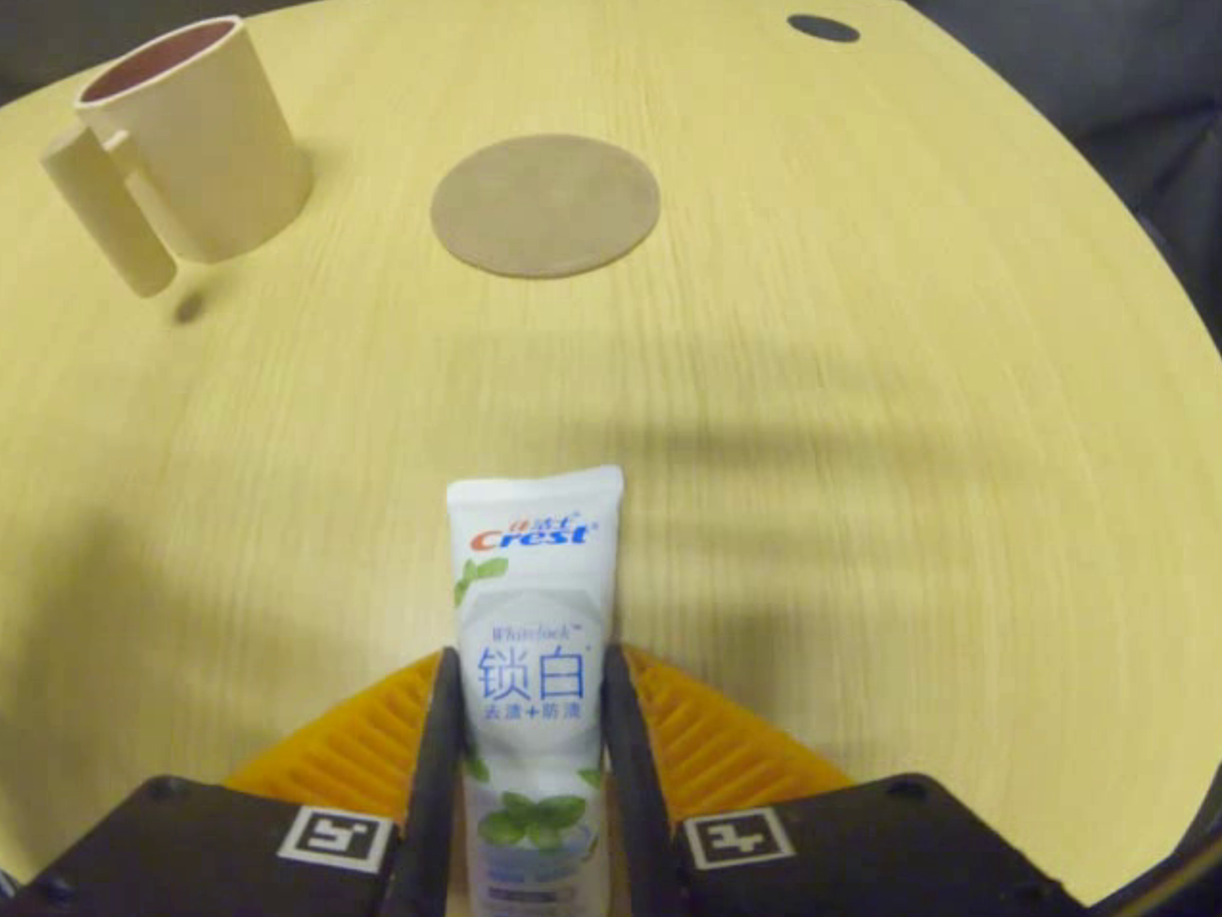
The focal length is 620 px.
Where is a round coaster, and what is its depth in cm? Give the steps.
Position in the image: (543, 210)
Endpoints: (432, 206), (658, 206)
Size in the image = 658 - 432 = 226 px
Real size: about 9.1 cm
Distance from the camera = focal length * real size / size in the image = 620 * 9.1 / 226 = 25.0 cm
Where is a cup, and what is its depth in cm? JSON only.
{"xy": [177, 171], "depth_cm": 19.1}
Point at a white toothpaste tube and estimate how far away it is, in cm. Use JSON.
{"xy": [534, 526], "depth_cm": 15.4}
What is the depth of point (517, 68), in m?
0.306
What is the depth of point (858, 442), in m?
0.172
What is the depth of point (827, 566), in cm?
15.2
